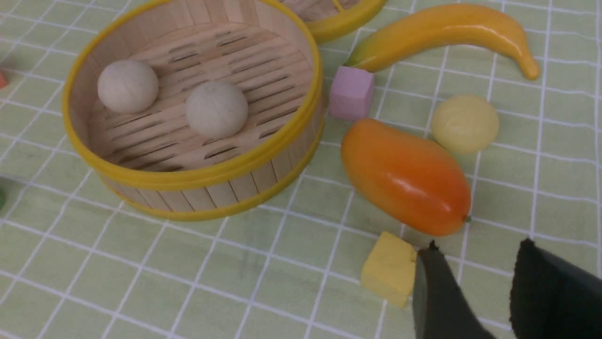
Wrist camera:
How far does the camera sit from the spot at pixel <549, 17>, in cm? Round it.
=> 47 centimeters
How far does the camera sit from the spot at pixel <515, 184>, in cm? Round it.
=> 37 centimeters
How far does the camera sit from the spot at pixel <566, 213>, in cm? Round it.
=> 35 centimeters
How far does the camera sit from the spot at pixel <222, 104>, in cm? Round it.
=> 36 centimeters
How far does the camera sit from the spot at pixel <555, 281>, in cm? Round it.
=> 10 centimeters
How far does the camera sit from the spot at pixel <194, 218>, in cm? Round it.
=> 37 centimeters
